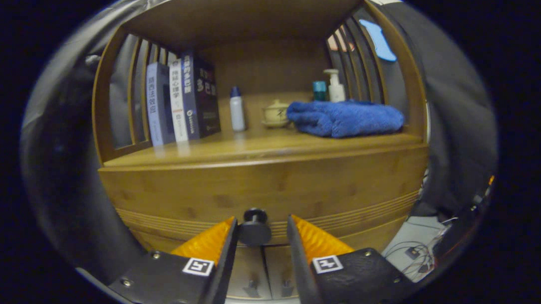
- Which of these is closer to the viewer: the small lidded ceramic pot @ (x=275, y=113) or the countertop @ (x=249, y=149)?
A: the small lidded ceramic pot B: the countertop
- B
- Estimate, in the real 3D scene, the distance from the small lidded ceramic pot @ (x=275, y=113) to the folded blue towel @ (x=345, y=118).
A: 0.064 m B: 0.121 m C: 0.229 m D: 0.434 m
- C
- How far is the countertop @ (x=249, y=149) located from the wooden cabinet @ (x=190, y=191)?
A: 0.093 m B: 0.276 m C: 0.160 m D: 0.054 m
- A
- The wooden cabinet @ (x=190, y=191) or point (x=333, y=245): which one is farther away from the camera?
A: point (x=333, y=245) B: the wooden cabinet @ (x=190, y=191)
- B
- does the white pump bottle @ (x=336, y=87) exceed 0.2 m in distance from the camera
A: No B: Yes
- B
